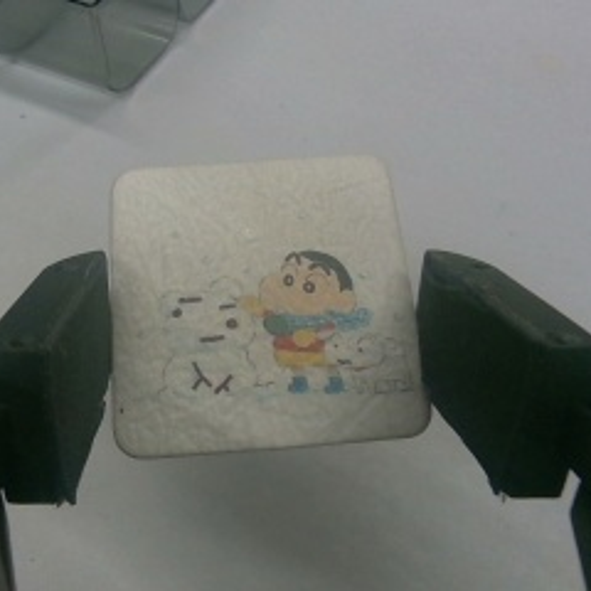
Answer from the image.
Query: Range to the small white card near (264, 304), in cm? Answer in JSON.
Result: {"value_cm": 8.9}
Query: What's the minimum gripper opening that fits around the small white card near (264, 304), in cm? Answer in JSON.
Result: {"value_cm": 5.0}
